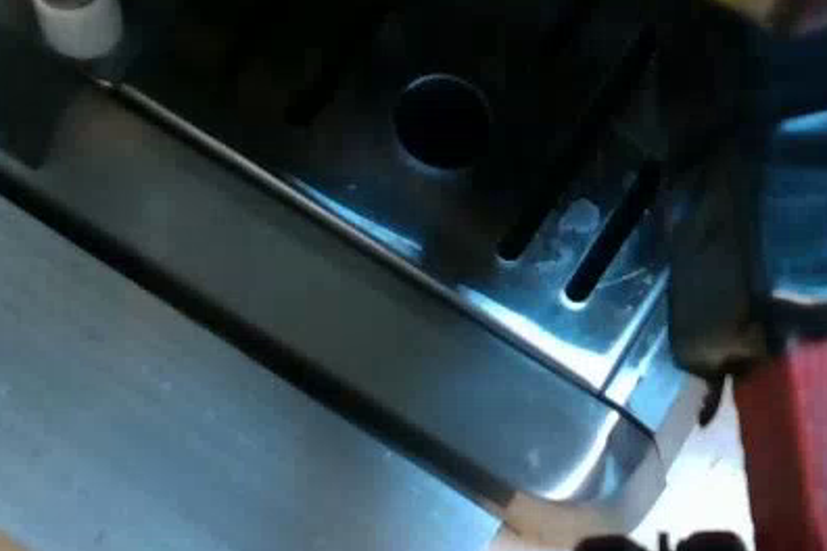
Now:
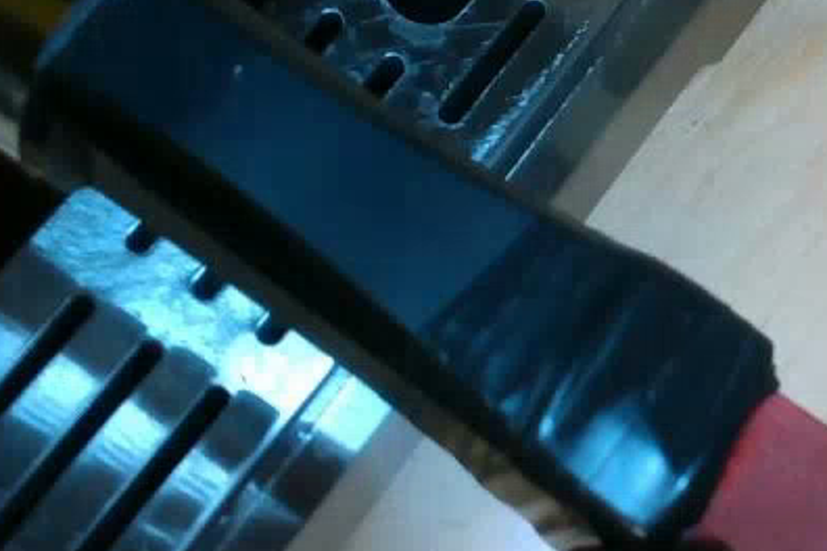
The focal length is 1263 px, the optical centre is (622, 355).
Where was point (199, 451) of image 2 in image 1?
hidden
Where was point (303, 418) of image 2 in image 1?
out of view
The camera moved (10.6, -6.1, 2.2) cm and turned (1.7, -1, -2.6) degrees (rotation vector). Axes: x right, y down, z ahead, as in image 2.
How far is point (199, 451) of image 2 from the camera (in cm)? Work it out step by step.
Match in image 1: hidden, so can't triangulate
Depth by eye ≈ 24.1 cm
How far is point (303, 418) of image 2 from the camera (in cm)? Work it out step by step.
Match in image 1: out of view, so can't triangulate
Depth by eye ≈ 24.8 cm
